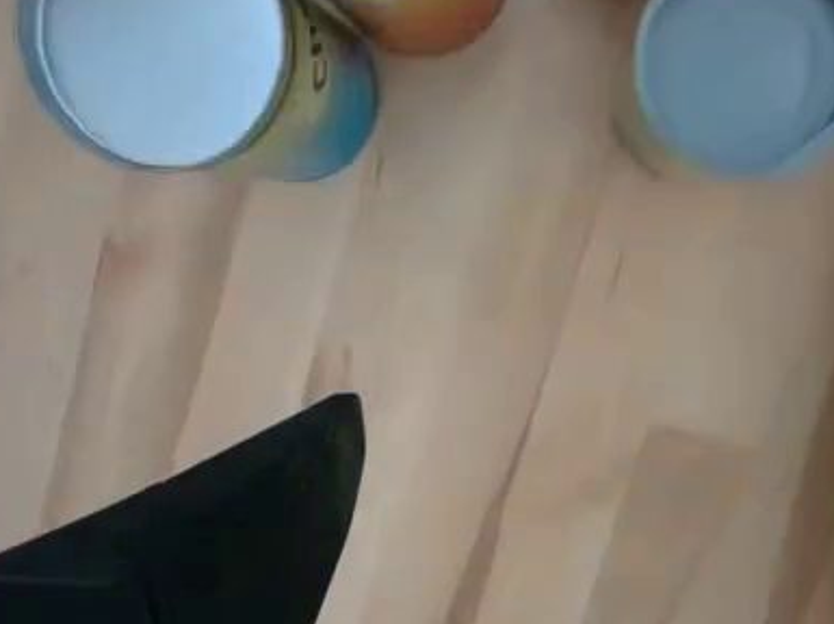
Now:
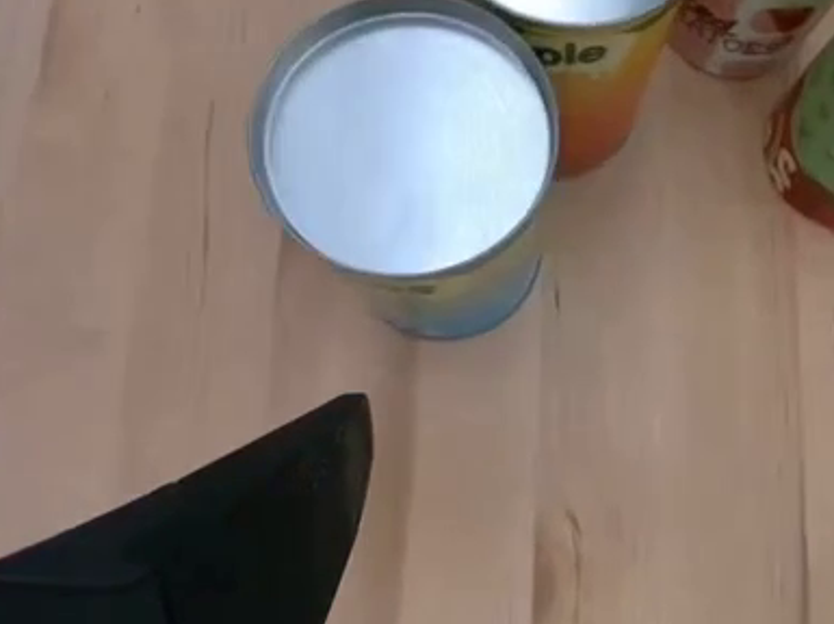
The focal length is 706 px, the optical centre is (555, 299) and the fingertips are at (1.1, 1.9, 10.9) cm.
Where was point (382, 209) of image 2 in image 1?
[154, 91]
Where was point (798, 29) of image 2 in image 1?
out of view
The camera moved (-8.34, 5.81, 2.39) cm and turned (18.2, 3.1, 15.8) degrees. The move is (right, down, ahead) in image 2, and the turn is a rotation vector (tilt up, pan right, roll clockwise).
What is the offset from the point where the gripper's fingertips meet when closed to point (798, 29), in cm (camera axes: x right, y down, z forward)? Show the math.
Same point in image 1: out of view, so can't triangulate
Depth ≈ 23.8 cm
Right of the camera = (x − centre x) × depth / focal length = (798 − 555) × 23.8 / 706 = 8.2 cm
Down from the camera = (y − centre y) × depth / focal length = (29 − 299) × 23.8 / 706 = -9.1 cm
Offset = (right, down, depth) − fingertips = (8.2, -9.1, 23.8) − (1.1, 1.9, 10.9) = (7.1, -11.0, 12.9) cm
Would the fingertips close on that exact spot? no
